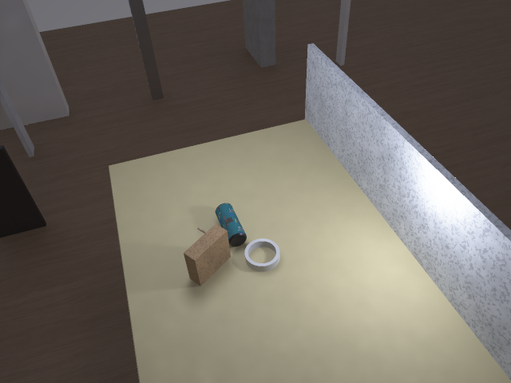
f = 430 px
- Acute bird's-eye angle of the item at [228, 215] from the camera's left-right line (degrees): 69°
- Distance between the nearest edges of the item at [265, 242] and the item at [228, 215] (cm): 1.8 cm
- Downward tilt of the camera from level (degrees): 43°
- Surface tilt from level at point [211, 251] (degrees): 89°
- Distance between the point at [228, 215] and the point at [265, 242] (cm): 13.2 cm
